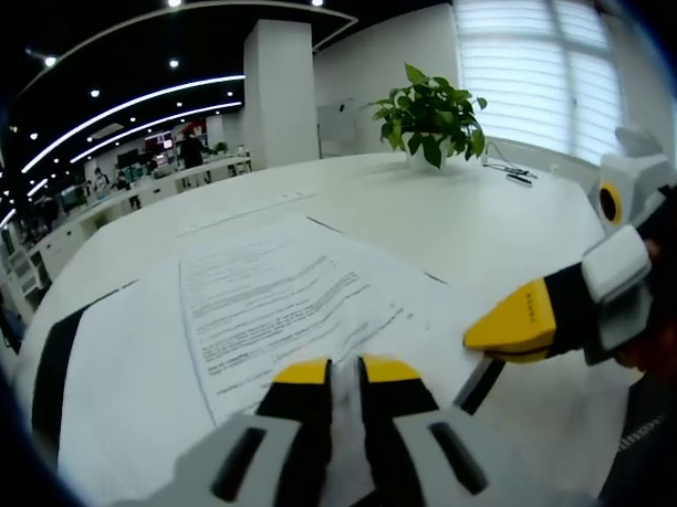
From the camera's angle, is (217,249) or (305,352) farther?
(217,249)

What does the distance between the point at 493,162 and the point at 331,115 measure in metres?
2.680

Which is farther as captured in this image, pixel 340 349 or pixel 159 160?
pixel 159 160

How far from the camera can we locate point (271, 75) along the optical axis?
2.017 metres

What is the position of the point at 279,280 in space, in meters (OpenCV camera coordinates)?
(-0.051, 0.023, 0.195)

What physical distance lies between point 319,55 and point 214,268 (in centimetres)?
448.2

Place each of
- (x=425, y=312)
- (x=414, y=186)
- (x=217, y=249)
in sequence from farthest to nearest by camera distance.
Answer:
(x=414, y=186) → (x=217, y=249) → (x=425, y=312)

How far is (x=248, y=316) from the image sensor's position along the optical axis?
15.7 centimetres

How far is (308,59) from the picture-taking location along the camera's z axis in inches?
83.91

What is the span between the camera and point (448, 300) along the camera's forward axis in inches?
6.05

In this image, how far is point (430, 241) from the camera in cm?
26.0

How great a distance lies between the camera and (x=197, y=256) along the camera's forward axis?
0.805 ft

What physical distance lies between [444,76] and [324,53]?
237.6cm

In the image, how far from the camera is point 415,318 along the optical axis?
0.144 metres

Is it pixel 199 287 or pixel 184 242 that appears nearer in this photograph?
pixel 199 287

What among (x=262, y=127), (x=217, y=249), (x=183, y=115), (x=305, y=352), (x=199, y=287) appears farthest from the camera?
(x=183, y=115)

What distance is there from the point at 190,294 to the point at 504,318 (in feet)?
0.768

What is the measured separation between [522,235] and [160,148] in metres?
5.356

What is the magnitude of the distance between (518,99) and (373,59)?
1966 mm

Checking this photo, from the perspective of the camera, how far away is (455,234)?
270 mm

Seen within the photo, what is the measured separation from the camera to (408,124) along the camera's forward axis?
0.610 m

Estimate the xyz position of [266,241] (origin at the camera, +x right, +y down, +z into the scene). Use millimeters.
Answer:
(-86, -14, 267)

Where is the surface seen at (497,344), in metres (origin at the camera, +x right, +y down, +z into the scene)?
(0.068, 0.040, 0.078)
